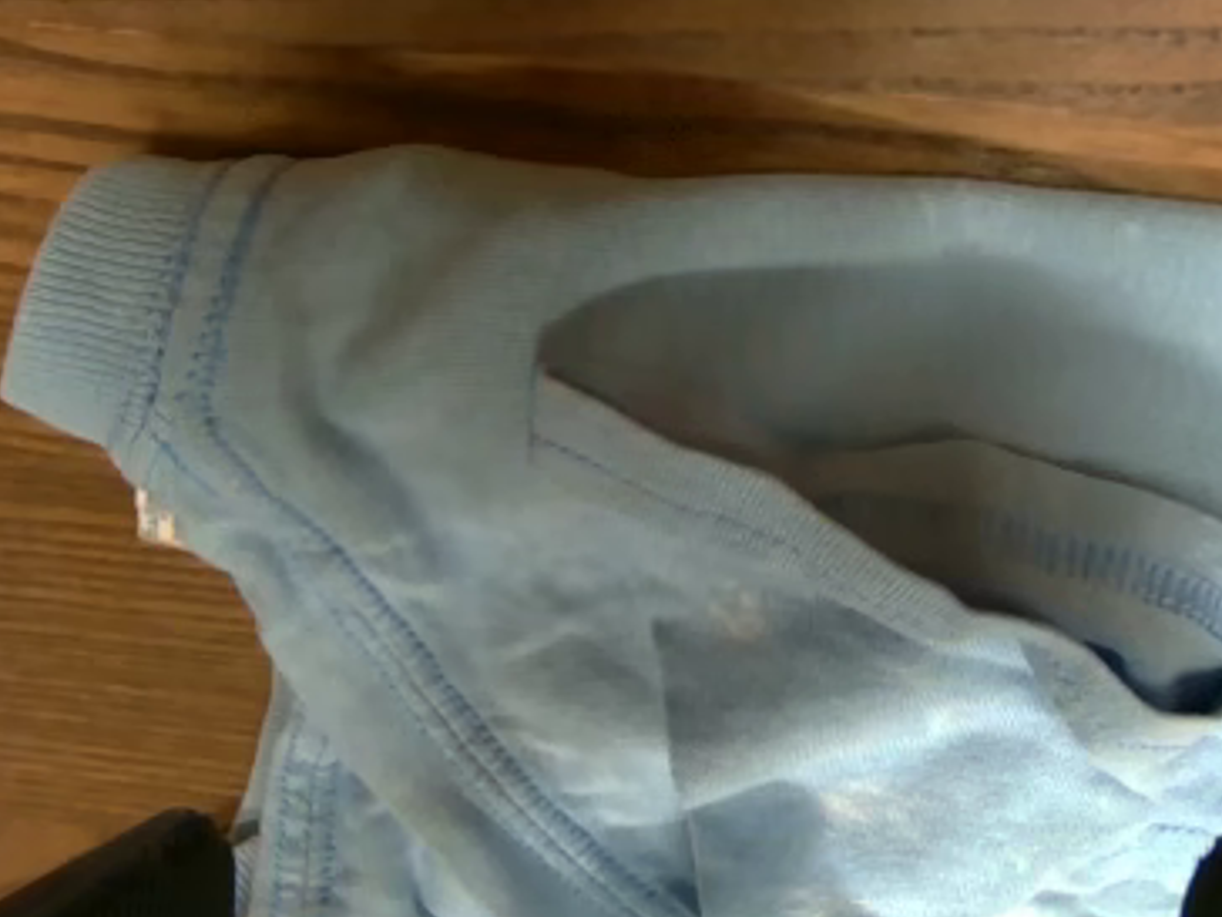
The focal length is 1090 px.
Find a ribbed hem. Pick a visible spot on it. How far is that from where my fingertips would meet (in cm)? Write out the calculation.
Where the fingertips would meet: pixel (703, 873), depth ≈ 9.5 cm
Ribbed hem: pixel (88, 334), depth ≈ 14.7 cm
Forward = object depth - fingertip depth = 14.7 - 9.5 = 5.2 cm
Right of the fingertips ≈ -8.4 cm
Down from the fingertips ≈ -5.4 cm
Distance = sqrt(forward^2 + right^2 + down^2) = sqrt(5.2^2 + (-8.4)^2 + (-5.4)^2) = 11.3 cm
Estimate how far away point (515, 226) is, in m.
0.143
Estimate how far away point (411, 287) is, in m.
0.143
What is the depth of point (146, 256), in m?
0.145
